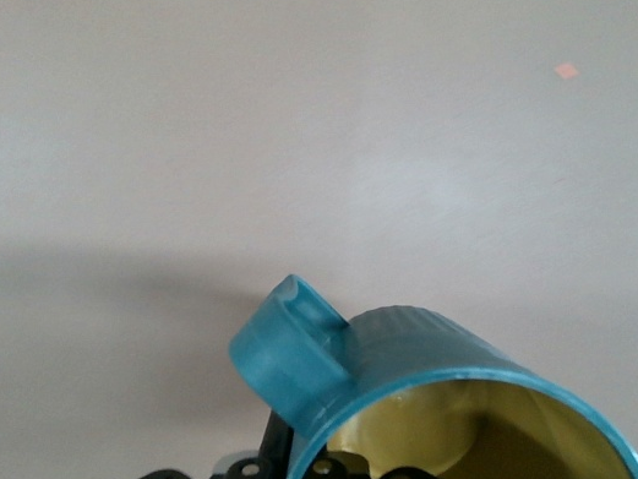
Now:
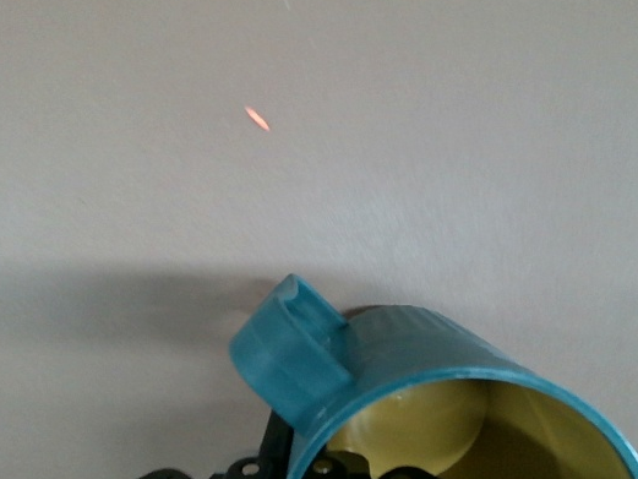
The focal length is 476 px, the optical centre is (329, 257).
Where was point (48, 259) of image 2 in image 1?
[439, 154]
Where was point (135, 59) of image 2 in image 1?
[496, 31]
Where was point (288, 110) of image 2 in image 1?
[586, 69]
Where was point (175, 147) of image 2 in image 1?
[518, 88]
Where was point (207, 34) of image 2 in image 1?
[540, 17]
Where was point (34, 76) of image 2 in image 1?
[434, 38]
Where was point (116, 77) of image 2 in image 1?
[484, 42]
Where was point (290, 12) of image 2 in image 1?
[591, 6]
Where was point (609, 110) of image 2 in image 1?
out of view
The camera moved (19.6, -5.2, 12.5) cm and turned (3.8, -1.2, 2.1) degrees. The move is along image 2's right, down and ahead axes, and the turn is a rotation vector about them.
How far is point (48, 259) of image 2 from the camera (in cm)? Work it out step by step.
Match in image 1: (439, 154)
Lens distortion: small
With the camera's turn undone = (439, 154) rotated by (-3.8, 1.2, -2.1) degrees = (445, 182)
Parallax in x = 445 - 48 = 397 px
Pixels from centre = 445 - 329 = 116 px
Depth = (focal length * move right - pixels from centre * move ahead) / parallax = (476 * 19.6 - 116 * 12.5) / 397 = (9329.6 - 1450) / 397 = 7879.6 / 397 = 19.8 cm
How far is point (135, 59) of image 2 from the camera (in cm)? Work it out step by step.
Match in image 1: (496, 31)
Lens distortion: small
With the camera's turn undone = (496, 31) rotated by (-3.8, 1.2, -2.1) degrees = (495, 61)
Parallax in x = 495 - 135 = 360 px
Pixels from centre = 495 - 329 = 166 px
Depth = (focal length * move right - pixels from centre * move ahead) / parallax = (476 * 19.6 - 166 * 12.5) / 360 = (9329.6 - 2075) / 360 = 7254.6 / 360 = 20.2 cm
